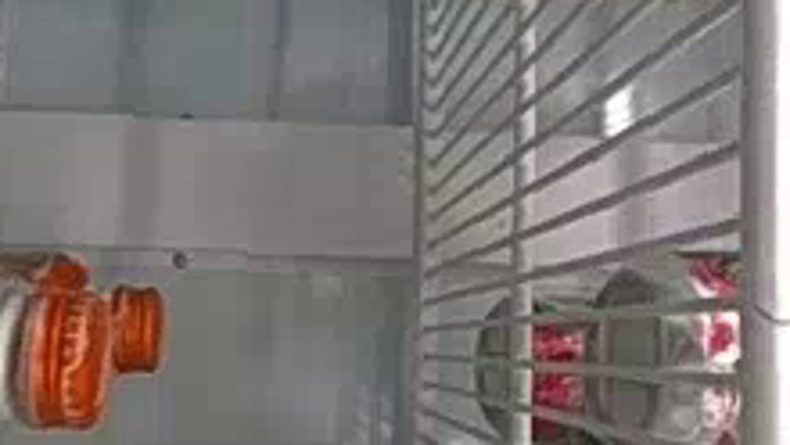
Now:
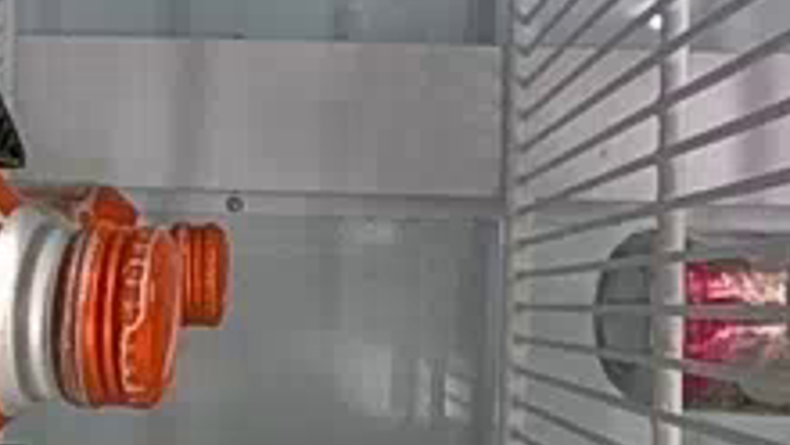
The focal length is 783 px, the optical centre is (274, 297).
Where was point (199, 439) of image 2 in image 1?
out of view
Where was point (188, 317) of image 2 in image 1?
[129, 364]
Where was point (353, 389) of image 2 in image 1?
[285, 427]
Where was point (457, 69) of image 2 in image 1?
[377, 147]
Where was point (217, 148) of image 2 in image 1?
[166, 213]
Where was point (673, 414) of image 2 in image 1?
out of view
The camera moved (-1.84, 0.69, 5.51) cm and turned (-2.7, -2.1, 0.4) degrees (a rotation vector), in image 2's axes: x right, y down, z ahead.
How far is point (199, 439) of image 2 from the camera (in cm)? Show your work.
In image 1: out of view, so can't triangulate
Depth by eye ≈ 43.6 cm
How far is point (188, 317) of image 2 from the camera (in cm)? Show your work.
In image 1: (129, 364)
Lens distortion: small
With the camera's turn undone = (129, 364) rotated by (2.7, 2.1, -0.4) degrees = (159, 328)
Disparity in x = 159 - 188 = -29 px
Pixels from centre = 159 - 274 = -115 px
Depth = (focal length × move right - pixels from centre × move ahead) / disparity = (783 × (-1.84) - (-115) × 5.51) / (-29) = (-1440.72 - (-633.65)) / (-29) = -807.07 / (-29) = 27.8 cm
